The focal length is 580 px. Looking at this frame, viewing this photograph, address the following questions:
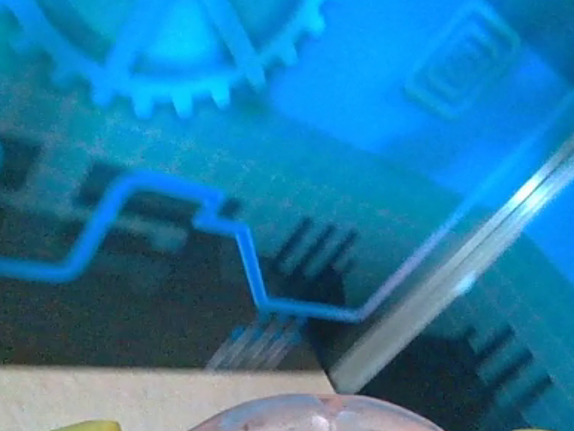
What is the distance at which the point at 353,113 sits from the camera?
1.991ft

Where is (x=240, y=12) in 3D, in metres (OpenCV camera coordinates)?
(-0.038, -0.165, 0.480)

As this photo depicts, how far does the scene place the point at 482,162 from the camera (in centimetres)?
75.9

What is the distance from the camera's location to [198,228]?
2.062ft

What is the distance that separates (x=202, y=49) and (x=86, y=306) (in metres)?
0.317

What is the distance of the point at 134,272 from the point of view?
24.91 inches

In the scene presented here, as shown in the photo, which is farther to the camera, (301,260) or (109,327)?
(301,260)

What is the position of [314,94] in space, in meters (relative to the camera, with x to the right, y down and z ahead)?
(0.027, -0.117, 0.569)

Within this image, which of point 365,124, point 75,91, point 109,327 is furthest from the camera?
point 109,327

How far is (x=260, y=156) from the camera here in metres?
0.597

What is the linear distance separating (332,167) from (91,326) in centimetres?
32.8

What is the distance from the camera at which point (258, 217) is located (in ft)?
2.152

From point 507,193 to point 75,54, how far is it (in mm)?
627

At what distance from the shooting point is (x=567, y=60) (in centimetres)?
68.6

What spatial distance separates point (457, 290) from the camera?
2.916 feet

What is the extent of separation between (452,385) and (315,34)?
590 mm

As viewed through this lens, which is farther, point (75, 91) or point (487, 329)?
point (487, 329)

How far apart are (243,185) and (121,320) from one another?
0.733 ft

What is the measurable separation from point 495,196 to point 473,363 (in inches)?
9.88

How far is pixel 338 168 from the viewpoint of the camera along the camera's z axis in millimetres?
656

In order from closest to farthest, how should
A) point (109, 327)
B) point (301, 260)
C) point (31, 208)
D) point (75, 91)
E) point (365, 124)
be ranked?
point (75, 91) < point (31, 208) < point (365, 124) < point (109, 327) < point (301, 260)

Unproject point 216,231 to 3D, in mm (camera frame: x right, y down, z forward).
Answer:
(-78, 18, 643)

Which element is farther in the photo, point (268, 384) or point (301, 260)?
point (268, 384)
